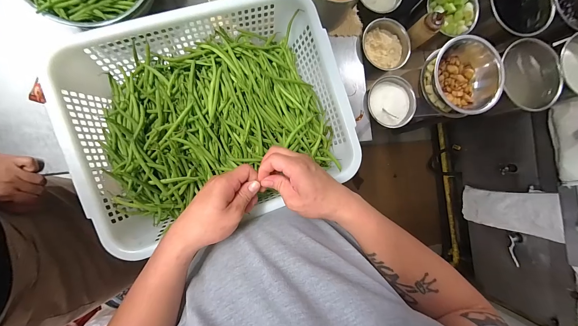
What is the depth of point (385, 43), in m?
0.555
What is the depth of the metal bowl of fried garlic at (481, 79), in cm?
57.4
